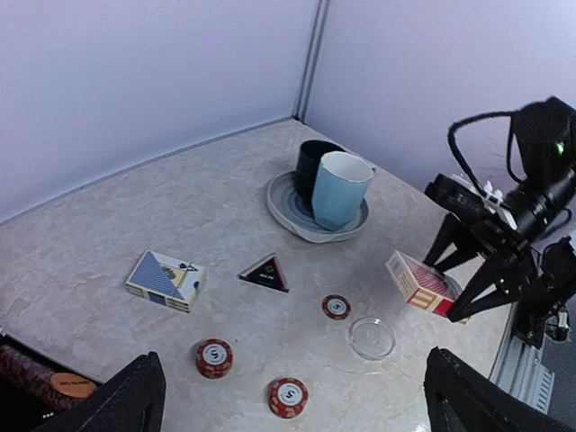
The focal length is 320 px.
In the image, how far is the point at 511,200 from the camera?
0.264 m

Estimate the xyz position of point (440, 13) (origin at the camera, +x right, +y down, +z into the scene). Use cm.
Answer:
(33.7, -45.2, 55.1)

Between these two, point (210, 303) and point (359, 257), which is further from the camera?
point (359, 257)

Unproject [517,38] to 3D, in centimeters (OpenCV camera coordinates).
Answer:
(46.5, -36.3, 45.8)

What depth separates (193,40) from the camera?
549mm

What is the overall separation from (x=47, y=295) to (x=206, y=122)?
51.0 cm

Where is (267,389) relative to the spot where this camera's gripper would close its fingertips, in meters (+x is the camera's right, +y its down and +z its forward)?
(-0.025, 0.141, 0.224)

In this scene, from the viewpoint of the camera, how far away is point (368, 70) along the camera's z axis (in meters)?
0.747

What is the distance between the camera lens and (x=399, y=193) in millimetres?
677

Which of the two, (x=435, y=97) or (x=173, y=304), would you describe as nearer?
(x=173, y=304)

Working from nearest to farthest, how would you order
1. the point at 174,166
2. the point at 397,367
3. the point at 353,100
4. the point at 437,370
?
the point at 437,370, the point at 397,367, the point at 174,166, the point at 353,100

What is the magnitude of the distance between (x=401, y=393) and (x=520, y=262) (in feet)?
0.702

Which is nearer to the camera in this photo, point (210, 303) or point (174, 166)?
point (210, 303)

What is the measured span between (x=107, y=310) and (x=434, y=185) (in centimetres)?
39.6

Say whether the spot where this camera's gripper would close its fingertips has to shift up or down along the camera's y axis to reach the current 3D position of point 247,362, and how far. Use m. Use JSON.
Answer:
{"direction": "down", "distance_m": 0.117}

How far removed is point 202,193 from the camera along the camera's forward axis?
1.834 ft

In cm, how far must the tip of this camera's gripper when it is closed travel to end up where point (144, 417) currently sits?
5.1

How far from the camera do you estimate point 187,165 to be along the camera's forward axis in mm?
620

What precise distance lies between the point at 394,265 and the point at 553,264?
371 mm

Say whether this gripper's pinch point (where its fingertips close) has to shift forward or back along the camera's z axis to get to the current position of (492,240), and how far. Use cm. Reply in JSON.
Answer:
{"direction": "forward", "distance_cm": 15.9}

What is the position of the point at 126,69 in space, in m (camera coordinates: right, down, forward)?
(-0.293, -0.265, 0.481)

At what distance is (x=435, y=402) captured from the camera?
0.083 m

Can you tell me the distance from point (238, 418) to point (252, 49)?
0.722 metres

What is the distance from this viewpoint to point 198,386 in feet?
0.999

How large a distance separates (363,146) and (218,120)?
0.399 m

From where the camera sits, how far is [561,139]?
0.209 metres

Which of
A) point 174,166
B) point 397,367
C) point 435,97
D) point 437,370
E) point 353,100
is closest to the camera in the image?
point 437,370
